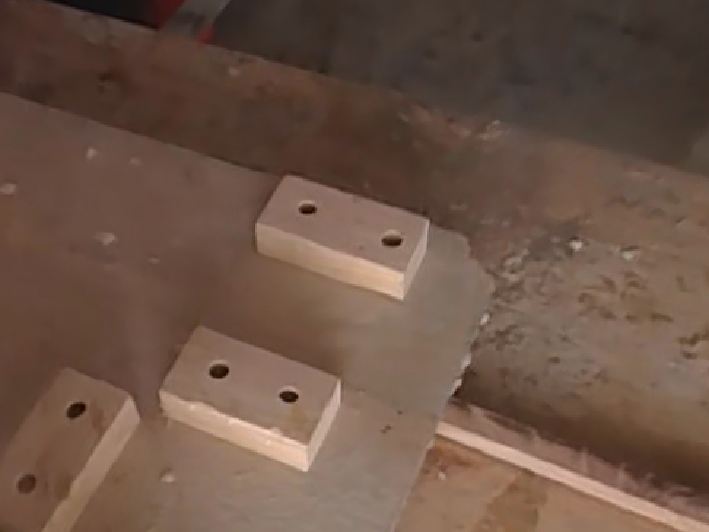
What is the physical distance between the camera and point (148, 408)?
0.419m

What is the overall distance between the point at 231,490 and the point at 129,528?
0.048 m

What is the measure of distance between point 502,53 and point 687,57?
397 mm

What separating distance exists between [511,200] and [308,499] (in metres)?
0.240

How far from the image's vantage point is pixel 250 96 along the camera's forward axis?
61.1cm

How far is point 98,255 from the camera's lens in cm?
47.5

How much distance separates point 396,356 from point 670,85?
5.640ft

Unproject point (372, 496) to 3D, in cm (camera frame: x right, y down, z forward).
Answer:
(0.8, 10.3, 39.2)

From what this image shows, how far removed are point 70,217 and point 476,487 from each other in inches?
10.45

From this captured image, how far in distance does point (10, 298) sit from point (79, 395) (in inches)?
3.78

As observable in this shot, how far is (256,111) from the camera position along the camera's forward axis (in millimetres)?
599

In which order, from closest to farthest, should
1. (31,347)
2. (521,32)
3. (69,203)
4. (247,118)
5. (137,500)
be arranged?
1. (137,500)
2. (31,347)
3. (69,203)
4. (247,118)
5. (521,32)

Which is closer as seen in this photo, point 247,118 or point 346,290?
point 346,290

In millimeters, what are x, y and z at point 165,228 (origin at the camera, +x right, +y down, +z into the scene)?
(-105, -21, 484)

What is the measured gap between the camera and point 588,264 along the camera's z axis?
525 millimetres

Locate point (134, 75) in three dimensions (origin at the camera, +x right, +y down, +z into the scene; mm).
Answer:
(-153, -134, 609)

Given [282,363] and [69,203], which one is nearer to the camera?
[282,363]

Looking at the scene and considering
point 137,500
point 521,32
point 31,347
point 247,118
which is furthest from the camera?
point 521,32

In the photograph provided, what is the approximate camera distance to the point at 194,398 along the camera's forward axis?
391 millimetres

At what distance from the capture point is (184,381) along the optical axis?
395 millimetres

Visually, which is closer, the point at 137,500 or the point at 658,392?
the point at 137,500

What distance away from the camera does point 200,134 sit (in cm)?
59.2

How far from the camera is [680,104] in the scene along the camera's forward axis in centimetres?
191.9
